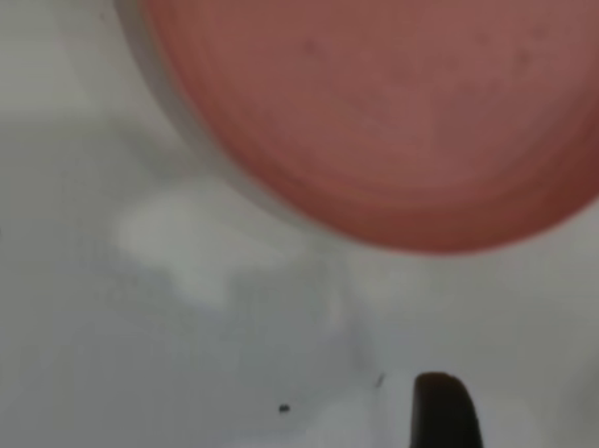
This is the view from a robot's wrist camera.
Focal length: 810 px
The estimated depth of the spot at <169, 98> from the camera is 252mm.
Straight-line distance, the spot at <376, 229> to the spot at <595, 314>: 100mm.
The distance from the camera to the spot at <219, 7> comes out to 255mm.
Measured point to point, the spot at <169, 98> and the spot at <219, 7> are 33mm apart.
